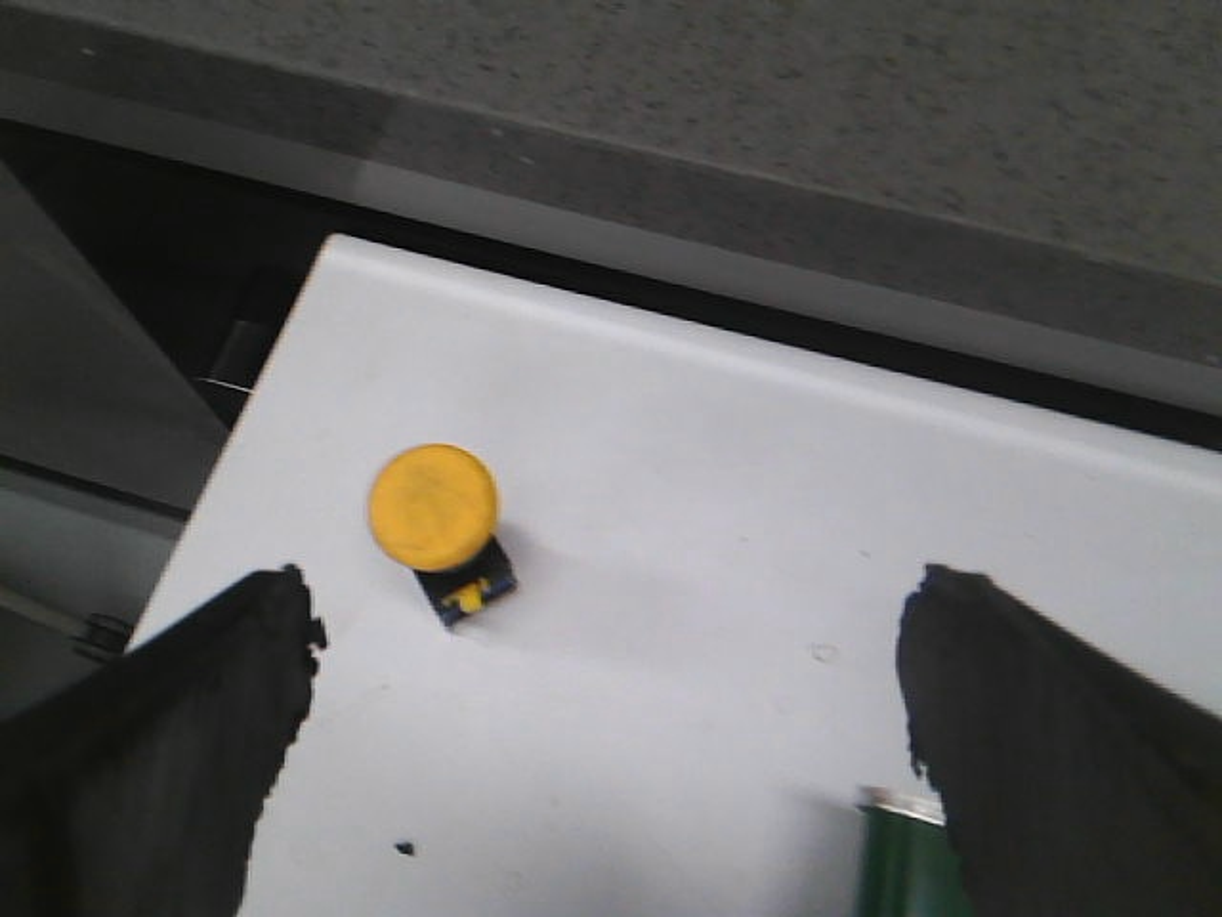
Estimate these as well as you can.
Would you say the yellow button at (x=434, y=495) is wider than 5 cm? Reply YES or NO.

NO

